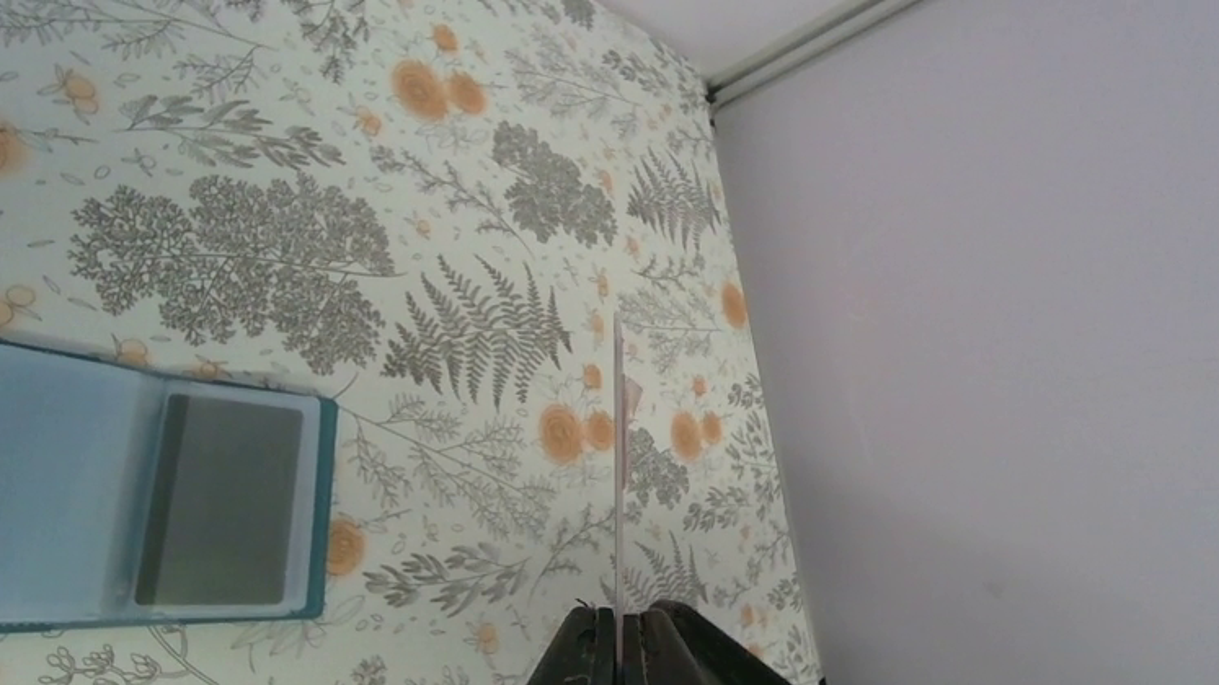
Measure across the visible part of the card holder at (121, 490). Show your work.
True size ≈ 9.9 cm
Opposite edges: (124, 367), (124, 623)
Size in the image = 623 - 367 = 256 px
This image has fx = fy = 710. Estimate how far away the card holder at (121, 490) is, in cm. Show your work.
Depth = focal length * true size / size in the image = 710 * 9.9 / 256 = 27.5 cm
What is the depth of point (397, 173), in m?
0.421
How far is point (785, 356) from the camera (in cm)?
76.7
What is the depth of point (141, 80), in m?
0.320
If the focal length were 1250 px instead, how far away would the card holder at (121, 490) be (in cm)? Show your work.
Depth = focal length * true size / size in the image = 1250 * 9.9 / 256 = 48.3 cm
